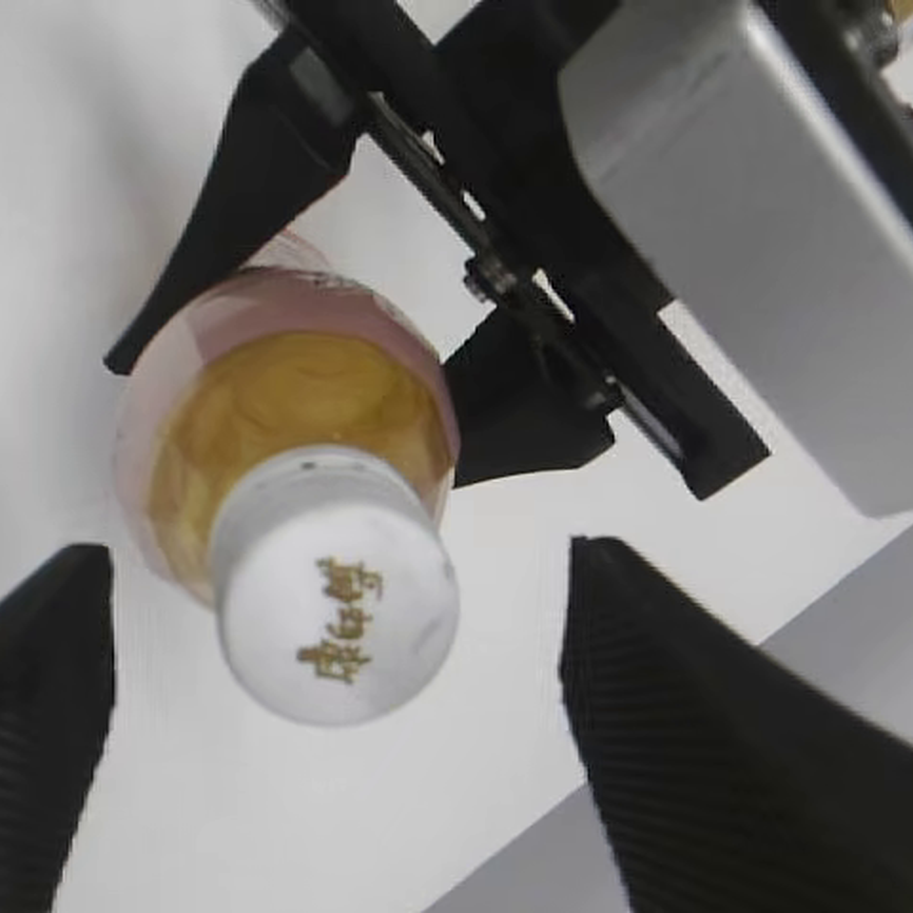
> Between the cap at column 328, row 562 and the bottle, which is wider in real life?
the bottle
> Looking through the camera, how would the cap at column 328, row 562 have to move, left/right, up/down and forward/back, to end up at the bottle at column 286, row 451? I need it in metres.
left: 0.007 metres, up: 0.013 metres, forward: 0.022 metres
